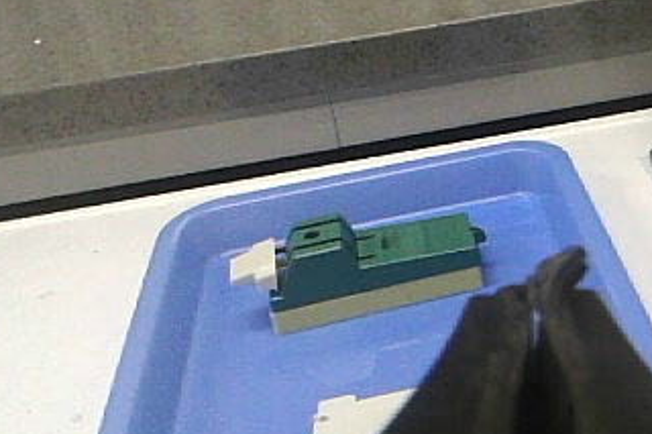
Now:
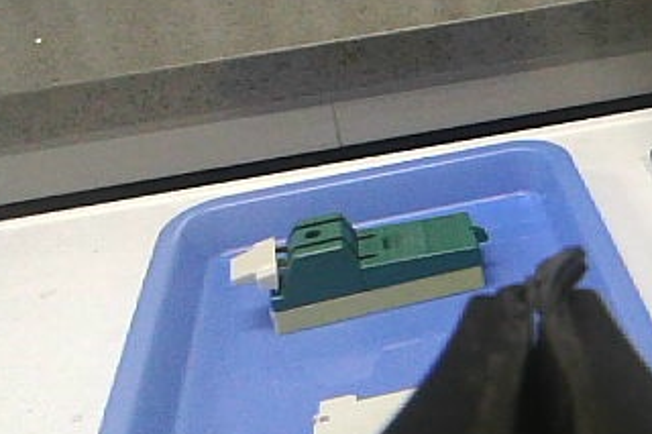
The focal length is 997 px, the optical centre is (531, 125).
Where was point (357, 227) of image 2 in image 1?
[356, 227]
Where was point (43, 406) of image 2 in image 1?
[43, 406]
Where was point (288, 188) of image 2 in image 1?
[288, 188]
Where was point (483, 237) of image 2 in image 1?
[483, 237]
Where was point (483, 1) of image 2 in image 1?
[482, 1]
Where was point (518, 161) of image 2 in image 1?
[518, 162]
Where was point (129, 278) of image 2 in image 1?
[128, 278]
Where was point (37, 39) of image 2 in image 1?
[37, 40]
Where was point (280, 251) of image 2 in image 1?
[279, 252]
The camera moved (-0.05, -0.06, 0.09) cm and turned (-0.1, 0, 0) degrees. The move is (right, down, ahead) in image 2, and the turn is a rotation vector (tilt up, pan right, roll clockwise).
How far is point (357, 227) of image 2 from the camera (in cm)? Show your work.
Match in image 1: (356, 227)
Lens distortion: small
With the camera's turn undone = (356, 227) rotated by (0.1, 0, 0) degrees = (356, 225)
Parallax in y = 225 - 227 = -2 px, too small to triangulate
Estimated depth ~ 64.8 cm
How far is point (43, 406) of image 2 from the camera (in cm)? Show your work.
Match in image 1: (43, 406)
Lens distortion: small
With the camera's turn undone = (43, 406) rotated by (0.1, 0, 0) degrees = (43, 404)
Parallax in y = 404 - 406 = -2 px, too small to triangulate
Estimated depth ~ 53.0 cm
